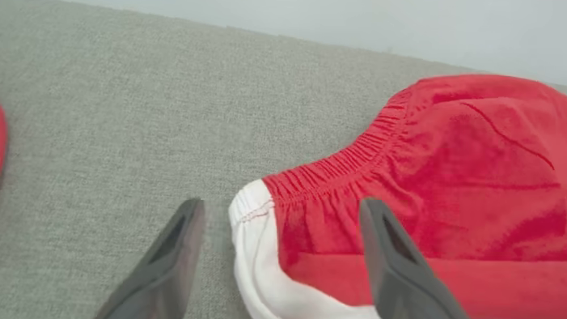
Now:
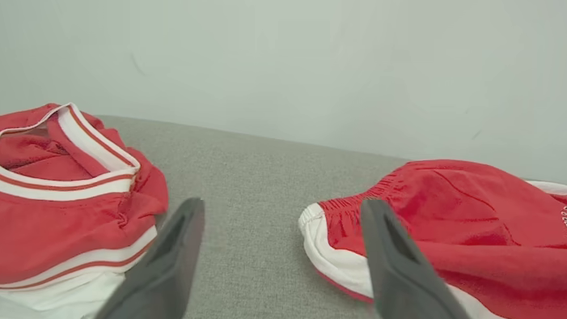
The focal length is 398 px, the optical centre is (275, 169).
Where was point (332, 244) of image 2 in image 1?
[285, 266]
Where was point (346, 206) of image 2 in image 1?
[316, 185]
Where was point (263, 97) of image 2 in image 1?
out of view
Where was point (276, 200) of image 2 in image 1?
[203, 149]
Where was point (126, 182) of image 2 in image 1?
out of view
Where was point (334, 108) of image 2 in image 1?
out of view
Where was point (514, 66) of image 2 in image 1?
out of view
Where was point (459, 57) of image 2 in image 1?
out of view
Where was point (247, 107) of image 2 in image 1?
out of view
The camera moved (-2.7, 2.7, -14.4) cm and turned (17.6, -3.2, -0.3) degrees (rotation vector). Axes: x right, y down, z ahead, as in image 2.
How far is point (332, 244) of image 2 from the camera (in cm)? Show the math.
In image 1: (285, 266)
Lens distortion: small
Corrected for the turn = (285, 266) rotated by (-17.6, 3.2, 0.3) degrees = (309, 412)
Shift in y = 412 − 244 = 168 px
Pixels from centre = 412 − 169 = 243 px
Depth = (focal length × move down − pixels from centre × move ahead) / shift = (398 × 2.7 − 243 × (-14.4)) / 168 = (1074.6 − (-3499.2)) / 168 = 4573.8 / 168 = 27.2 cm
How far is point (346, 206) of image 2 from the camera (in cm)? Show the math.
In image 1: (316, 185)
Lens distortion: small
Corrected for the turn = (316, 185) rotated by (-17.6, 3.2, 0.3) degrees = (342, 314)
Shift in y = 314 − 206 = 108 px
Pixels from centre = 314 − 169 = 145 px
Depth = (focal length × move down − pixels from centre × move ahead) / shift = (398 × 2.7 − 145 × (-14.4)) / 108 = (1074.6 − (-2088)) / 108 = 3162.6 / 108 = 29.3 cm
